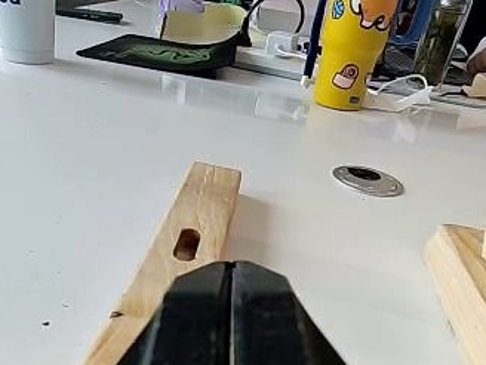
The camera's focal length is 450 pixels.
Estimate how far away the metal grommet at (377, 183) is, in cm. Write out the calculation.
True size ~ 5.6 cm
Endpoints: (335, 170), (402, 192)
Size in pixels = sqrt((402 - 335)**2 + (192 - 170)**2) = 71 px
Depth = focal length * true size / size in pixels = 450 * 5.6 / 71 = 35.5 cm
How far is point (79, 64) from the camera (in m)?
0.608
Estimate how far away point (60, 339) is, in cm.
18.0
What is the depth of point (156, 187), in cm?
31.2
